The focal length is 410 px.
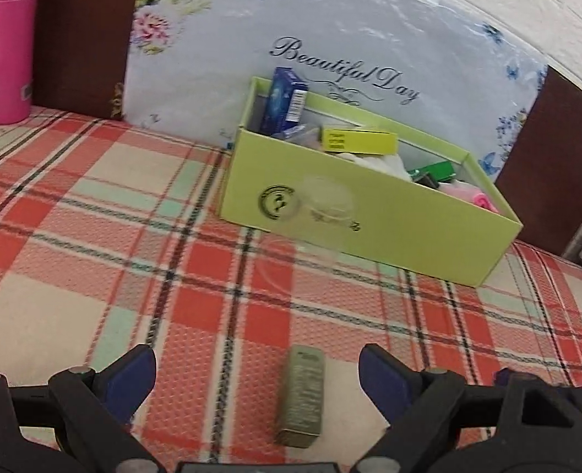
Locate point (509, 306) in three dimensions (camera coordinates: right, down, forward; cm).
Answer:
(24.6, 7.6, 40.7)

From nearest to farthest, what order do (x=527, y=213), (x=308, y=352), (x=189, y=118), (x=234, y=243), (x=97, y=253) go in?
(x=308, y=352), (x=97, y=253), (x=234, y=243), (x=189, y=118), (x=527, y=213)

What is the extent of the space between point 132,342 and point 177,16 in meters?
0.34

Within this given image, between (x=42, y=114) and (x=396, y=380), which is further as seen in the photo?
(x=42, y=114)

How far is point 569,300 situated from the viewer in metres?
0.46

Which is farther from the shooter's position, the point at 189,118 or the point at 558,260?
the point at 558,260

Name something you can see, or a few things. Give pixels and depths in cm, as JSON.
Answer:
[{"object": "blue carton", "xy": [287, 98], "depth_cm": 38.9}, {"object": "flowered board", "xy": [317, 16], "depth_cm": 39.1}, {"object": "small olive box", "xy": [302, 396], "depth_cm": 22.8}, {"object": "light green box", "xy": [373, 219], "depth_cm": 35.2}, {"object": "plaid cloth", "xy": [42, 264], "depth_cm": 25.2}, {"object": "pink bottle", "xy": [9, 43], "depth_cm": 33.2}]

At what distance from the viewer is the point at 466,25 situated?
0.39 meters

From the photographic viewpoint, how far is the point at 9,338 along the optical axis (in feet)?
0.66

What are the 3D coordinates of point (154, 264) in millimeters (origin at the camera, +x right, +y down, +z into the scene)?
(-101, 20, 292)

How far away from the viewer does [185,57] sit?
1.359 ft

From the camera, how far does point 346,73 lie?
1.409ft

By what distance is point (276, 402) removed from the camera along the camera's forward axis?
23.9 centimetres

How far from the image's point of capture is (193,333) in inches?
10.17

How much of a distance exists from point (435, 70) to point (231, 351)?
1.234ft

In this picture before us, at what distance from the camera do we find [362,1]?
0.38 meters

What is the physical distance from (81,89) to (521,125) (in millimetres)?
559

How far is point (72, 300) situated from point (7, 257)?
65 mm
